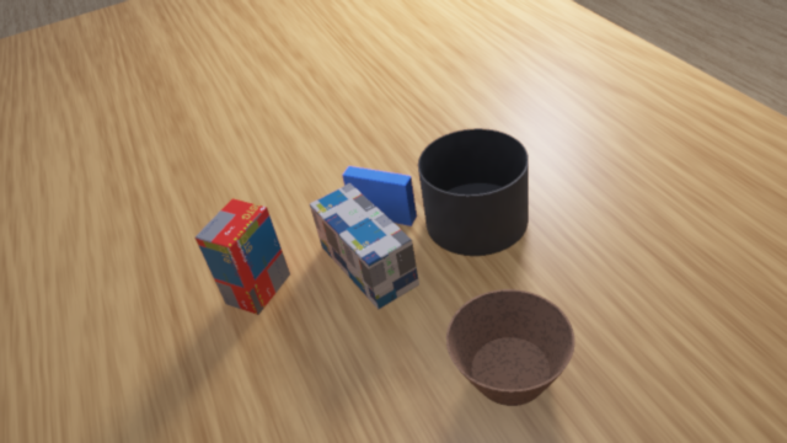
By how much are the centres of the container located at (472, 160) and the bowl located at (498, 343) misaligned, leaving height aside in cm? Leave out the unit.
18
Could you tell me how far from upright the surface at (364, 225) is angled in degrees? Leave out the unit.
90
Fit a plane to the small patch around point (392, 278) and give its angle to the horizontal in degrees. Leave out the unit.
90
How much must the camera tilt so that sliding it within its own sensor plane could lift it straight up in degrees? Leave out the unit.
42
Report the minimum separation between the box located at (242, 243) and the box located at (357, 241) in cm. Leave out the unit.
4
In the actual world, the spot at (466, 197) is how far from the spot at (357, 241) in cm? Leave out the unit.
10
